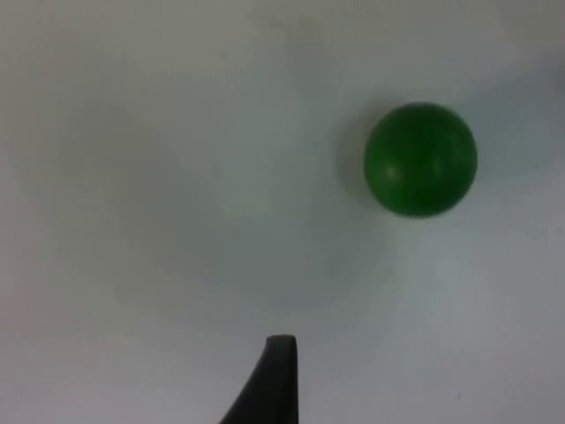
Distance between the ball at pixel column 420, row 159 and point column 86, row 108 please Answer: As the crow flies, the ball at pixel column 420, row 159 to point column 86, row 108 is 13.8 centimetres.
What distance separates the ball at pixel column 420, row 159 from the camera? Answer: From where the picture was taken, the ball at pixel column 420, row 159 is about 19.6 centimetres away.
Looking at this photo, what's the depth of point column 445, row 369? Answer: The depth of point column 445, row 369 is 24.1 centimetres.
